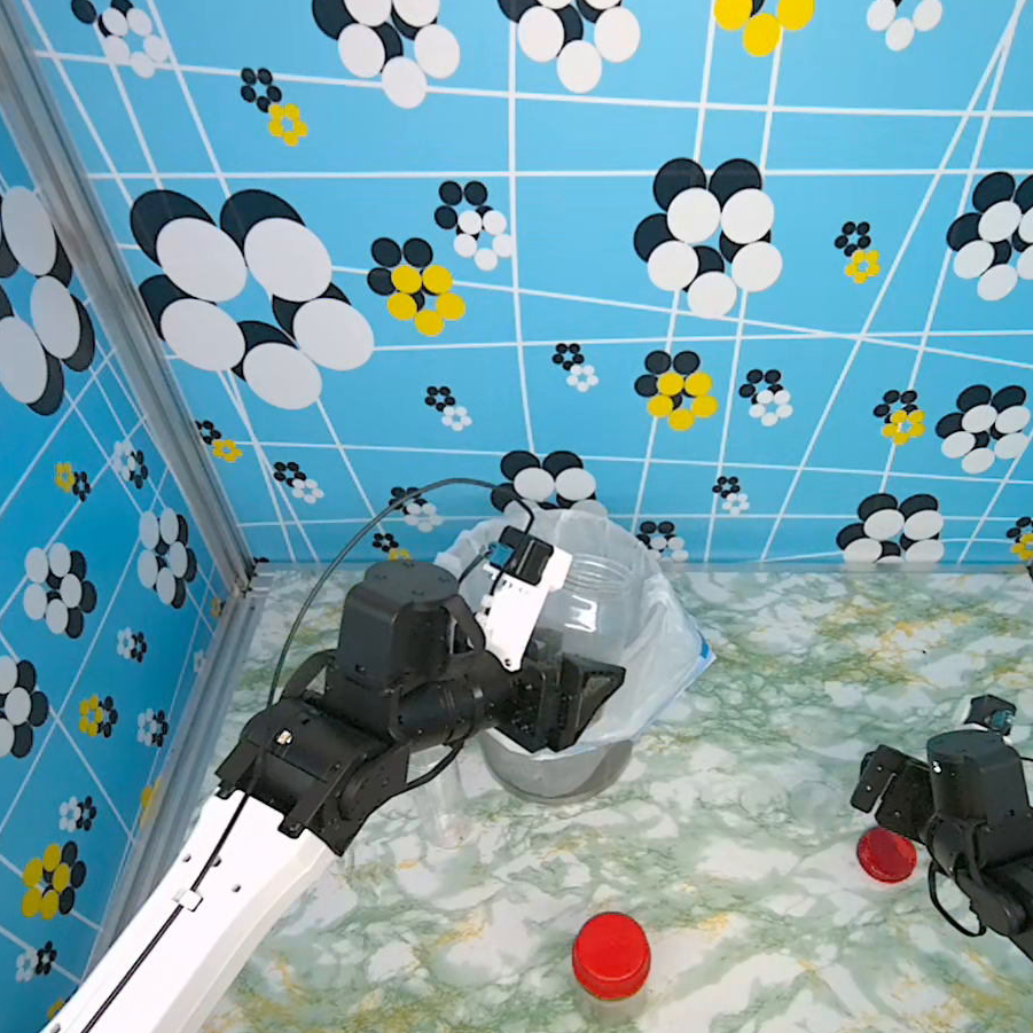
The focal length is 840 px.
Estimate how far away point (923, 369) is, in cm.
101.8
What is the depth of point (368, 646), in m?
0.484
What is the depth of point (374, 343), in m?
0.999
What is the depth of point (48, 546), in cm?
85.1
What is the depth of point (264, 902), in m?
0.442
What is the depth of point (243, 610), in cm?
121.8
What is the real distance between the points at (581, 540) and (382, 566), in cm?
42.9
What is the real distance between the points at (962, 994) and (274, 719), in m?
0.736
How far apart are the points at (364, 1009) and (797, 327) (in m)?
0.880
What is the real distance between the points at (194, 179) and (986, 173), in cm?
80.4
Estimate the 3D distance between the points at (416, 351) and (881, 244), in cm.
53.6
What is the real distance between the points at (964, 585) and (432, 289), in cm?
82.4
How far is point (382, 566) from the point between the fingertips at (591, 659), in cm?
21.2
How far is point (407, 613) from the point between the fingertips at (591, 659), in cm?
21.9
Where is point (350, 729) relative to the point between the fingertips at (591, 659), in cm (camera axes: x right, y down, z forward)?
-14.2, 3.7, -17.9
